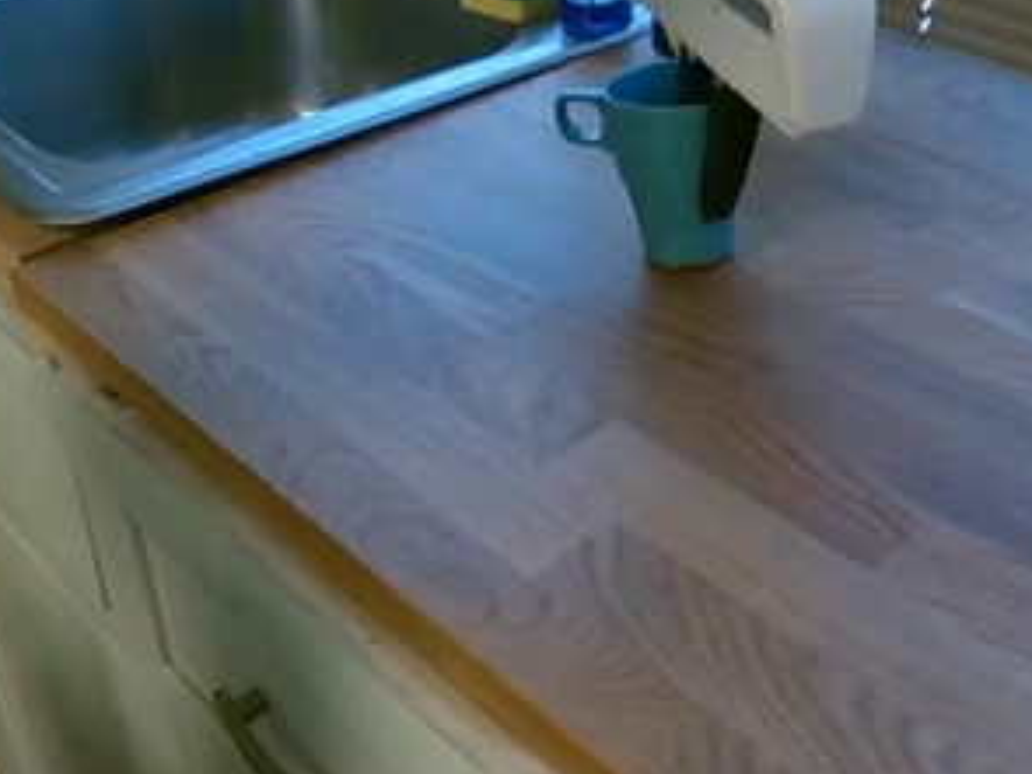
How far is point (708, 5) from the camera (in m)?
0.656
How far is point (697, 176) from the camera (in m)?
0.730
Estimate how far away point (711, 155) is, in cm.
70.8
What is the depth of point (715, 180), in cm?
71.5
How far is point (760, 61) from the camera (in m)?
0.622
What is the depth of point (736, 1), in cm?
63.5
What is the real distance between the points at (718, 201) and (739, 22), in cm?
12.3
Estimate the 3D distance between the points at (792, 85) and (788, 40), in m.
0.021
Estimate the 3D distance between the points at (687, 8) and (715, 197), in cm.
10.4
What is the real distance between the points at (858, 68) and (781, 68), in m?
0.034
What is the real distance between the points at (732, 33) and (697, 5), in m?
0.035
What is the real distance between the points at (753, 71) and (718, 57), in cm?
3.4
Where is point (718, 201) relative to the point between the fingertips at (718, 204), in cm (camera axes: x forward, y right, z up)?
-1.5, -0.1, 0.1
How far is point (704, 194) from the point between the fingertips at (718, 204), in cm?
1.8
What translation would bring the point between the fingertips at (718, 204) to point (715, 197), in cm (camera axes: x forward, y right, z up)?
-1.8, -0.3, 0.3
